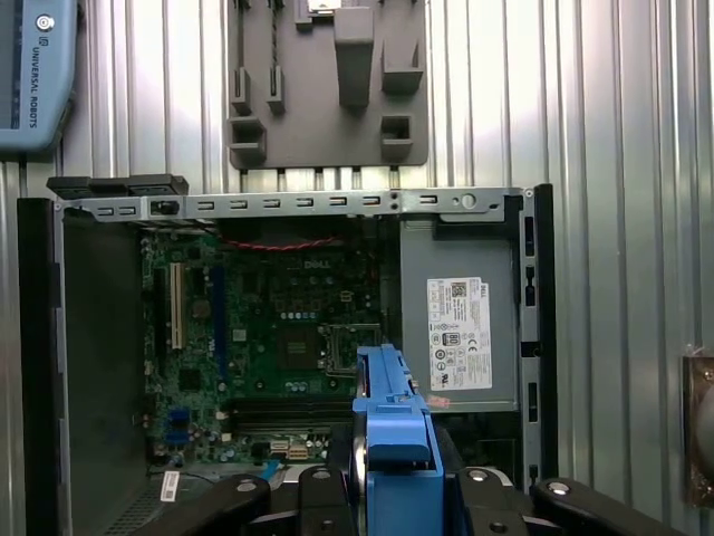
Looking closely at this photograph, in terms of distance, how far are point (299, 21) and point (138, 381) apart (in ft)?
1.313

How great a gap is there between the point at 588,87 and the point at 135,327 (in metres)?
0.532

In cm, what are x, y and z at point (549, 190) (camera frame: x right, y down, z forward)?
(12.8, -5.6, 29.3)

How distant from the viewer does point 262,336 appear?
0.449 m

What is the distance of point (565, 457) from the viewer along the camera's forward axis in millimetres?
467

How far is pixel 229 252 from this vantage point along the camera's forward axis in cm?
45.0

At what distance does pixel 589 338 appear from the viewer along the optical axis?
467mm

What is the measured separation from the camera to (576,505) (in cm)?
9.8

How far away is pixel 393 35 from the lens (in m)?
0.460

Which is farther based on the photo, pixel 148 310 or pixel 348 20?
pixel 148 310

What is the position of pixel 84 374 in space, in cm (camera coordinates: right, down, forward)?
(-20.6, 7.6, 33.0)

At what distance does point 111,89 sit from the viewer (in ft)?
1.542

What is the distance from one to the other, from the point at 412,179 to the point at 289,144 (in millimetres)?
134

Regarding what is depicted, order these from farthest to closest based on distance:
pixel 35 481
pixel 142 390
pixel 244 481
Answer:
1. pixel 142 390
2. pixel 35 481
3. pixel 244 481

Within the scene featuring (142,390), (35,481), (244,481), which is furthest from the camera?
(142,390)

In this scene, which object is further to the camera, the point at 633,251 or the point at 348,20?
the point at 633,251

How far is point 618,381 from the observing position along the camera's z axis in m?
0.467

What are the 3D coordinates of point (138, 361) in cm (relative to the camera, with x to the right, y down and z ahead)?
(-21.9, 8.8, 44.0)

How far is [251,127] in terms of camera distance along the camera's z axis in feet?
1.427

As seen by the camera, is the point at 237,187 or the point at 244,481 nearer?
the point at 244,481

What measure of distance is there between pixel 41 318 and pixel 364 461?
27.7cm

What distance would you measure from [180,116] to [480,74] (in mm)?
324

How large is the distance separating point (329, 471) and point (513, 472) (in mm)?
245
